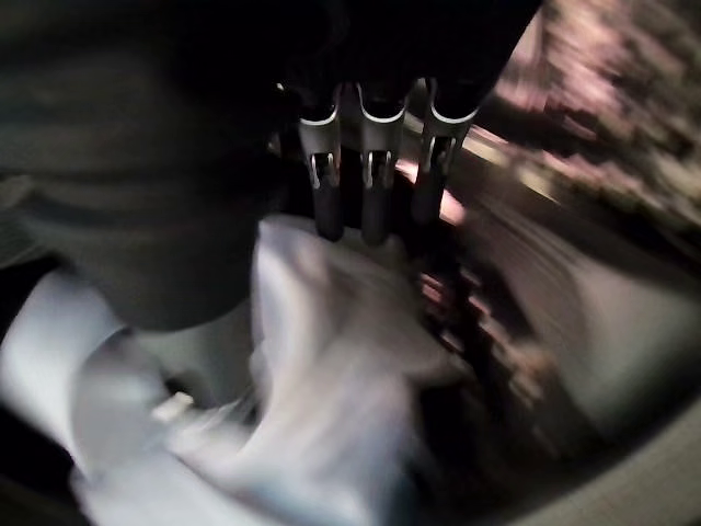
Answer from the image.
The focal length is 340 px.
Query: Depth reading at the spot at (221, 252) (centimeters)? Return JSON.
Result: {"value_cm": 9.1}
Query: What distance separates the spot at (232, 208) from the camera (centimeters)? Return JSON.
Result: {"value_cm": 8.0}
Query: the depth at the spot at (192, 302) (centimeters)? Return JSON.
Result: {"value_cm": 10.4}
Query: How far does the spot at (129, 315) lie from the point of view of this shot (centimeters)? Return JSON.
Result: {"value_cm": 10.4}
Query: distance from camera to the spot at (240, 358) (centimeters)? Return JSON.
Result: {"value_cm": 13.7}
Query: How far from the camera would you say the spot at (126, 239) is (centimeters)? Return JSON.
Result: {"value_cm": 7.8}
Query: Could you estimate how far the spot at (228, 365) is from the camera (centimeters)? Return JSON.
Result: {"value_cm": 13.5}
